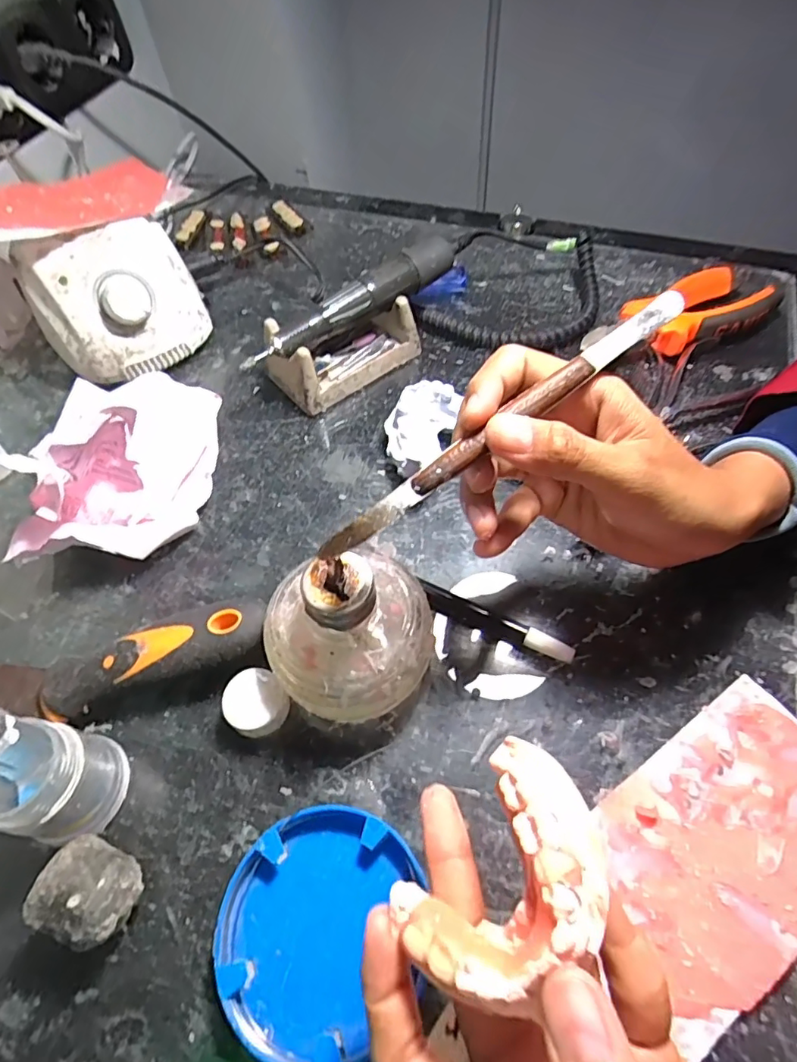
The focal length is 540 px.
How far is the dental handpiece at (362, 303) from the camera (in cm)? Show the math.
Opposite edges: (244, 370), (443, 237)
Physical size ≈ 16.0 cm
Apparent size = sqrt((443 - 244)^2 + (370 - 237)^2) = 239 px
Depth = focal length * physical size / apparent size = 540 * 16.0 / 239 = 36.2 cm
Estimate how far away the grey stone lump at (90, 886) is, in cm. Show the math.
Opposite edges: (114, 846), (57, 942)
Physical size ≈ 4.3 cm
Apparent size = sqrt((114 - 57)^2 + (942 - 846)^2) = 112 px
Depth = focal length * physical size / apparent size = 540 * 4.3 / 112 = 20.7 cm
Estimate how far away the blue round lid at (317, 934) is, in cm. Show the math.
Opposite edges: (322, 804), (322, 1061)
Physical size ≈ 10.0 cm
Apparent size = 1061 - 804 = 257 px
Depth = focal length * physical size / apparent size = 540 * 10.0 / 257 = 21.0 cm
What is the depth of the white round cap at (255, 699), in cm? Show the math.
Opposite edges: (255, 668), (255, 738)
Physical size ≈ 3.4 cm
Apparent size = 738 - 668 = 70 px
Depth = focal length * physical size / apparent size = 540 * 3.4 / 70 = 26.2 cm
